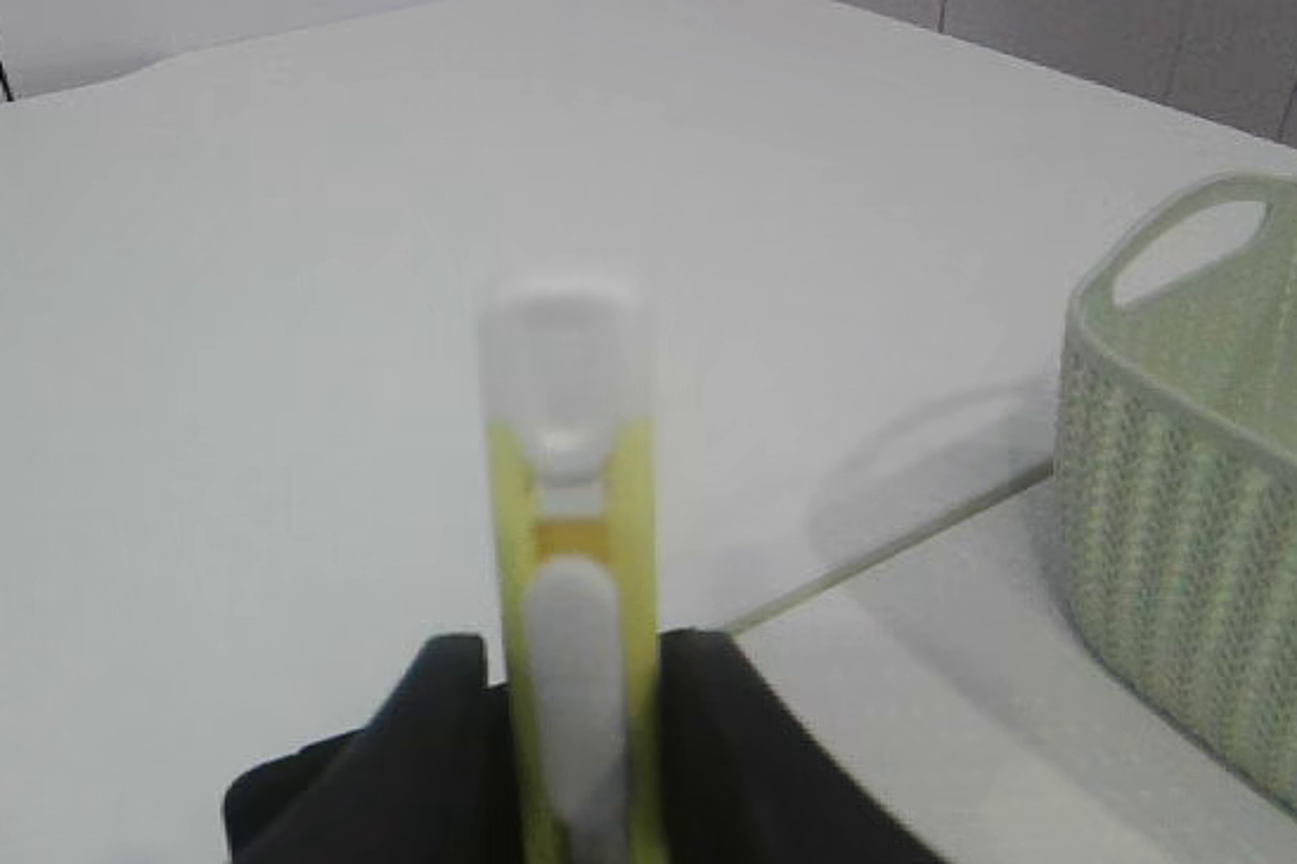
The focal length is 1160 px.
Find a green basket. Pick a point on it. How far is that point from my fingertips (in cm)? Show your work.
Where the fingertips would meet: pixel (580, 754), depth ≈ 12.0 cm
Green basket: pixel (1146, 578), depth ≈ 26.2 cm
Forward = object depth - fingertip depth = 26.2 - 12.0 = 14.2 cm
Right of the fingertips ≈ 12.9 cm
Down from the fingertips ≈ 0.2 cm
Distance = √(forward² + right² + down²) = √(14.2² + 12.9² + 0.2²) = 19.2 cm
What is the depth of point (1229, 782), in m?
0.267
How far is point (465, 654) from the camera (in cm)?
11.0
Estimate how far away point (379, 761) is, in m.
0.091
